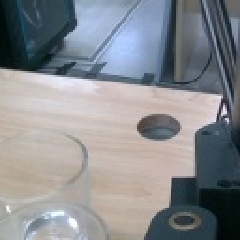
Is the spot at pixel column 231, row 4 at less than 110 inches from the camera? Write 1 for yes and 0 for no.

1

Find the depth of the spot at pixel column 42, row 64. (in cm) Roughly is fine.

202 centimeters

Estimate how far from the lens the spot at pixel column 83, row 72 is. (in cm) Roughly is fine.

196 centimeters

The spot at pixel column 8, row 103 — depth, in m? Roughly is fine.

0.52 meters

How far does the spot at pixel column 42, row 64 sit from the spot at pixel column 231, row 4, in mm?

933 millimeters

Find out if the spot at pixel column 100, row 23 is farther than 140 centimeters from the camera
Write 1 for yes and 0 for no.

1

